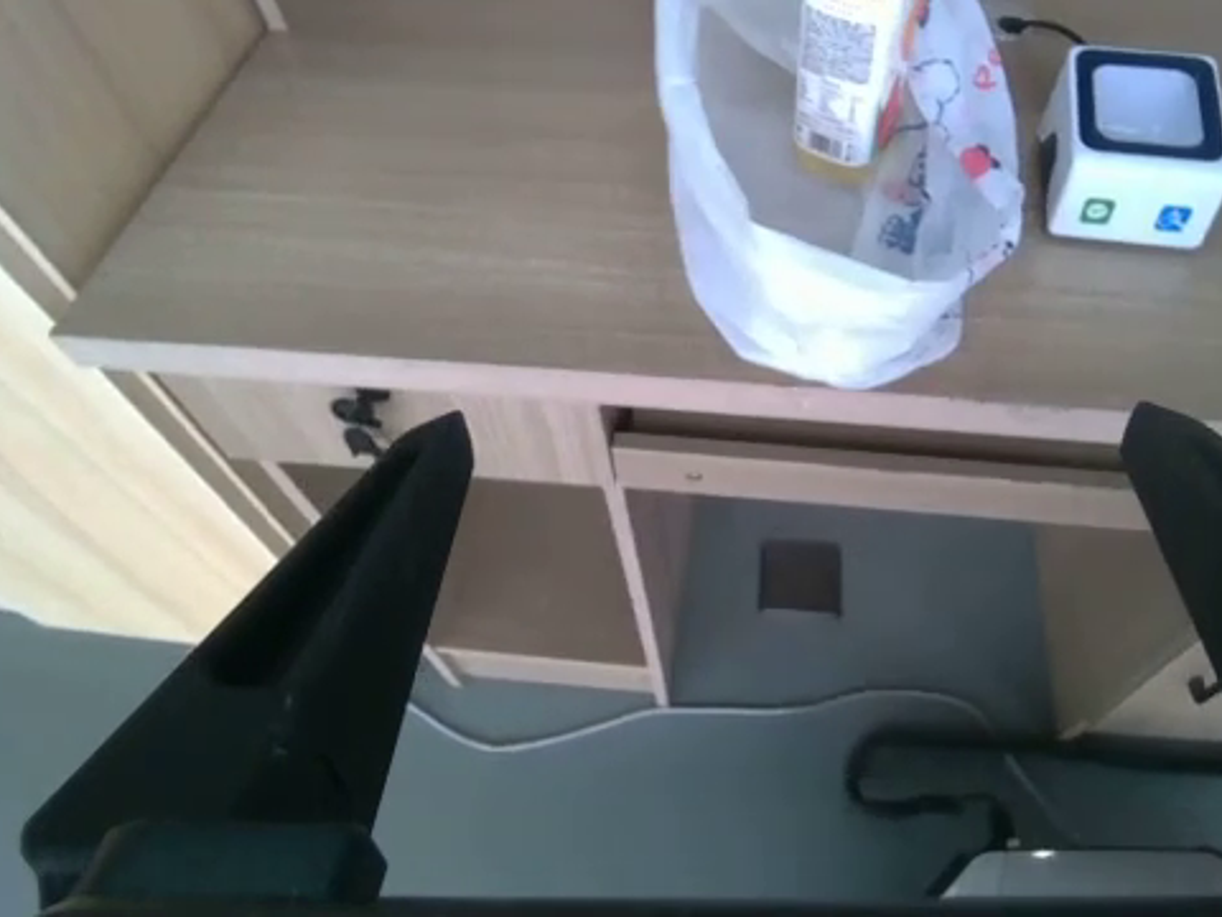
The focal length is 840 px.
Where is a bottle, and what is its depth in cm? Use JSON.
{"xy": [843, 123], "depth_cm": 52.6}
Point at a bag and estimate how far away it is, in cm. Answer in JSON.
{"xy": [836, 268], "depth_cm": 38.5}
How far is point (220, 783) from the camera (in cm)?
7.0
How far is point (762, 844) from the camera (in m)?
1.00
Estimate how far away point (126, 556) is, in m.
0.85
